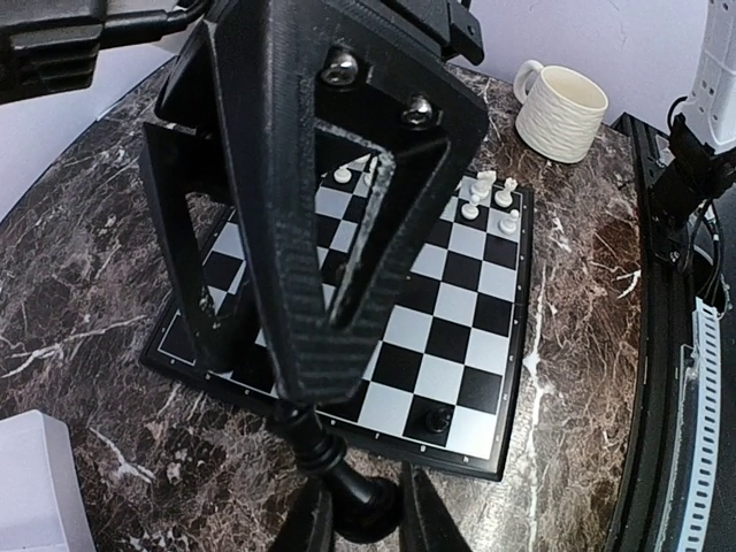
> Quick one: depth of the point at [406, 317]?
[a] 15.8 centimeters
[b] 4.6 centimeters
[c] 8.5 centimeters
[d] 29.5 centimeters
d
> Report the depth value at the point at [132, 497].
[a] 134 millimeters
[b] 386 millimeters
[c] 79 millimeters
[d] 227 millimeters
d
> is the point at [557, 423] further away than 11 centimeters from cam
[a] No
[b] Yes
b
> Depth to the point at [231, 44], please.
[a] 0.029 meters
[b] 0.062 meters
b
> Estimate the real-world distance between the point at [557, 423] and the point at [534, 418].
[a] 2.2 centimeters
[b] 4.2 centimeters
a
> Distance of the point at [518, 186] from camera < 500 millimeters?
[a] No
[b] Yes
b
